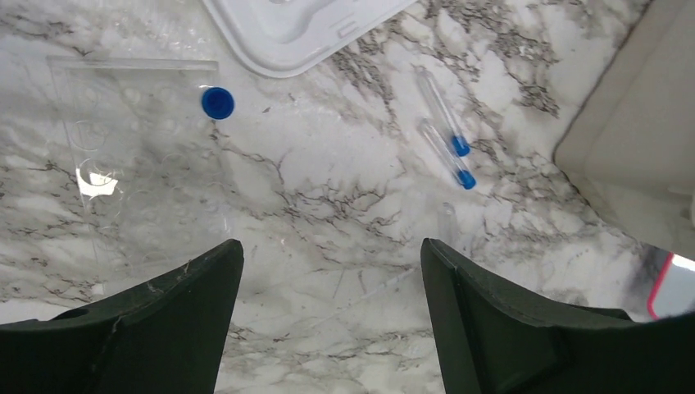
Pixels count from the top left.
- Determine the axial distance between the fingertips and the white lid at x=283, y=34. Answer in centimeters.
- 14.0cm
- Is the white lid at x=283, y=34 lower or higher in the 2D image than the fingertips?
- higher
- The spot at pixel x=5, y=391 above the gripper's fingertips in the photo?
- no
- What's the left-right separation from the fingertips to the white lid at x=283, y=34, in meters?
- left 0.034m
